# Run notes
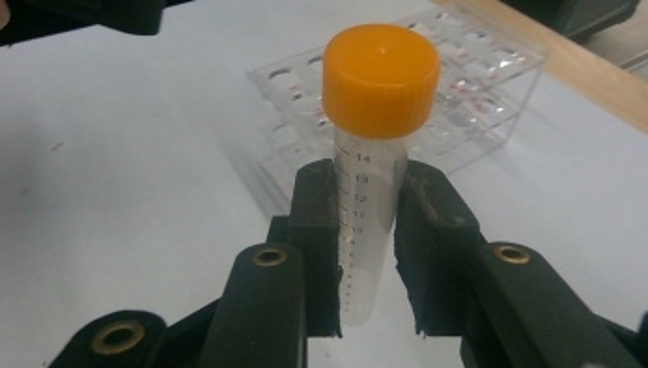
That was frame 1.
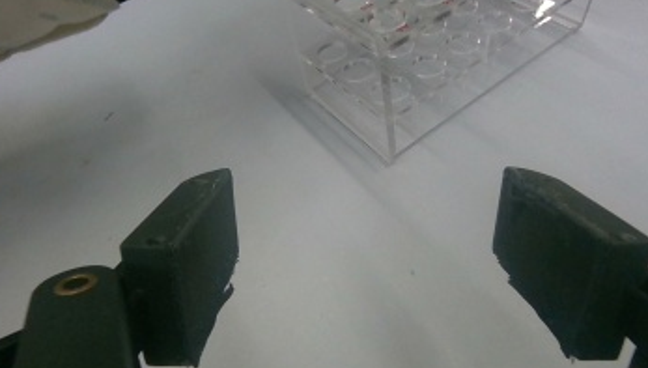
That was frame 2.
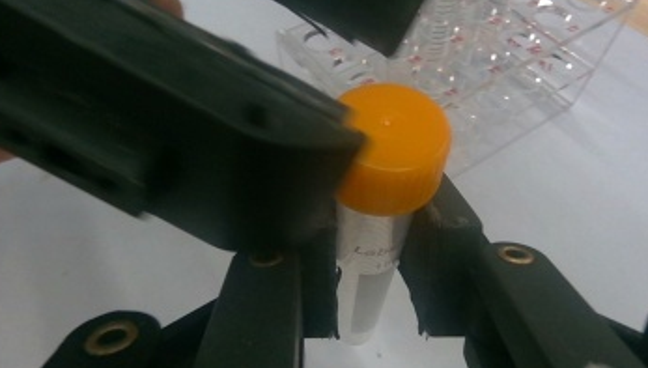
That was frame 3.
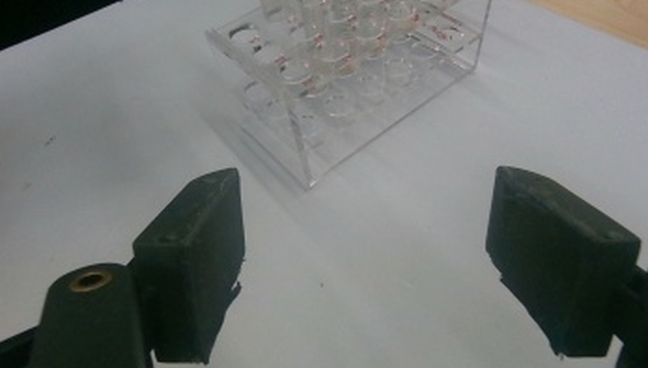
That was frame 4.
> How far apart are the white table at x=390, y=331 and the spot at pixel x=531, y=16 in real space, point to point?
Approx. 27.9 centimeters.
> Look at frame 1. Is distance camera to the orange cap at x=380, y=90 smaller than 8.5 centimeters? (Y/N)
Y.
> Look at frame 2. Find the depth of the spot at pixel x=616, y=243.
Approx. 6.8 centimeters.
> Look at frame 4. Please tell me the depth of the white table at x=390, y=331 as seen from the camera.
Approx. 19.0 centimeters.
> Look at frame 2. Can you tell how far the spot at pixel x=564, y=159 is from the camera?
Approx. 19.4 centimeters.
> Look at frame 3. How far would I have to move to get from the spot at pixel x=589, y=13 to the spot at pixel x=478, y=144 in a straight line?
Approx. 8.0 centimeters.
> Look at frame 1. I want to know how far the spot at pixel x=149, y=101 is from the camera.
Approx. 31.4 centimeters.
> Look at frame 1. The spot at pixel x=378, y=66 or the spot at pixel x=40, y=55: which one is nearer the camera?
The spot at pixel x=378, y=66.
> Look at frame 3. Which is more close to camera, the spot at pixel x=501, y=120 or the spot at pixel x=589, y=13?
The spot at pixel x=589, y=13.
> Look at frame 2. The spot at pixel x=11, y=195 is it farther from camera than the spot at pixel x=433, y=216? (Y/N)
Y.
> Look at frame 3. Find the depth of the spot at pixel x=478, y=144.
Approx. 23.0 centimeters.
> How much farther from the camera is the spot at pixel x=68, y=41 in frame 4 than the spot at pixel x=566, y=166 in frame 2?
18.2 centimeters.
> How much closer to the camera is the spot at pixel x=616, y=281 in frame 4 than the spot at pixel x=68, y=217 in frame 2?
16.5 centimeters.
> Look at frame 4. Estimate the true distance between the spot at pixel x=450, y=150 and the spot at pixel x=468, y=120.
Approx. 2.9 centimeters.
